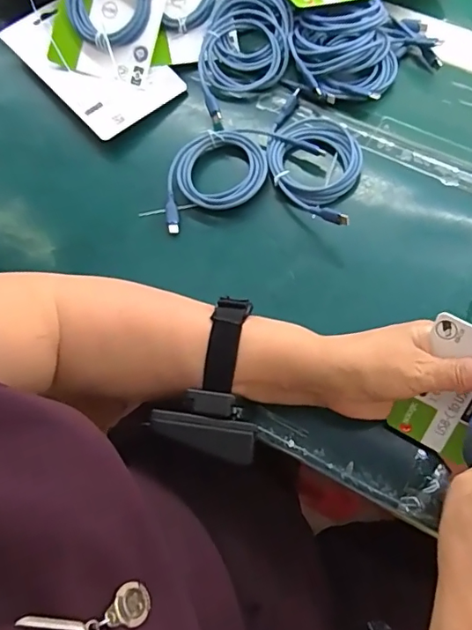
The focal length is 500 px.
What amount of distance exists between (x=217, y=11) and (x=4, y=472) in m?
0.462

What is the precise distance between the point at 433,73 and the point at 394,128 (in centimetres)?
7.6

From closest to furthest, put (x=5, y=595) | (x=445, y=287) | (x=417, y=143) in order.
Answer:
1. (x=5, y=595)
2. (x=445, y=287)
3. (x=417, y=143)

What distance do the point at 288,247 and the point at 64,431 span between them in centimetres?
25.4

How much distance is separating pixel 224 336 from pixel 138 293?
0.244ft

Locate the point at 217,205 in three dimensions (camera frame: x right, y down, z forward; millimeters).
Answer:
(-14, -100, 454)

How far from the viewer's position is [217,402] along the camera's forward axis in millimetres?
334

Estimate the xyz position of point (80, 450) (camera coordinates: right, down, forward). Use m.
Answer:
(-0.071, 0.064, 0.248)

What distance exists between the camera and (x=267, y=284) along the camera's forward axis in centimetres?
43.1

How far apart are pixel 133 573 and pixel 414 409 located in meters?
0.208

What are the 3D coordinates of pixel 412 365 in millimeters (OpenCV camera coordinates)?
(115, 32, 306)

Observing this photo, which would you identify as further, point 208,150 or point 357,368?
point 208,150

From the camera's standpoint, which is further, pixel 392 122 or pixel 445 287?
pixel 392 122

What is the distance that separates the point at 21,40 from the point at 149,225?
9.99 inches

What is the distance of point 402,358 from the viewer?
1.014ft

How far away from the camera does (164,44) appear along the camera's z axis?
501 mm

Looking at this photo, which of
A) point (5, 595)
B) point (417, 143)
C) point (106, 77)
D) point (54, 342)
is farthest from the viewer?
point (106, 77)

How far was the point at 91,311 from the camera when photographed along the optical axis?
36.3cm

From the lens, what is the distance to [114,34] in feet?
1.595

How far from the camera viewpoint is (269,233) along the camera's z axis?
1.445 ft

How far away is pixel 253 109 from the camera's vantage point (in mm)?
487

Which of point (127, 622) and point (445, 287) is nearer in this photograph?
point (127, 622)

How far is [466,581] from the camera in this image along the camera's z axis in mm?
240
